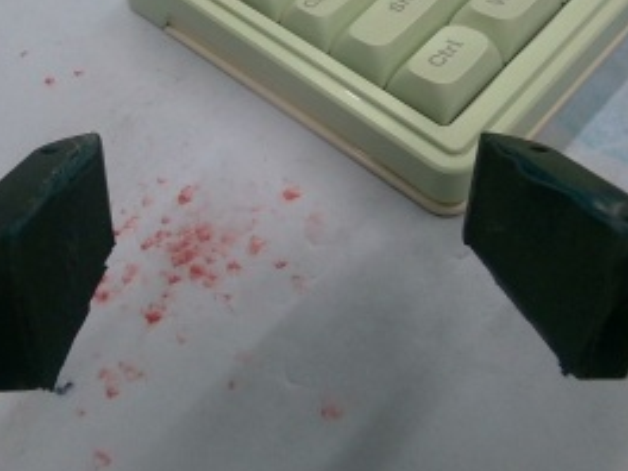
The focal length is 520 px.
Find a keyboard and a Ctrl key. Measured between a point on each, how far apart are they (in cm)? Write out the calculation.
Keyboard: pixel (417, 27), depth ≈ 12.7 cm
Ctrl key: pixel (455, 63), depth ≈ 11.9 cm
Difference in the image plane ≈ 1.3 cm
Depth difference = 12.7 - 11.9 = 0.8 cm
Distance = √(difference in the image plane² + depth difference²) = √(1.3² + 0.8²) = 1.5 cm
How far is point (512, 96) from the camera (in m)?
0.120
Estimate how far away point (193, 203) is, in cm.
15.3
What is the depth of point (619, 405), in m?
0.105
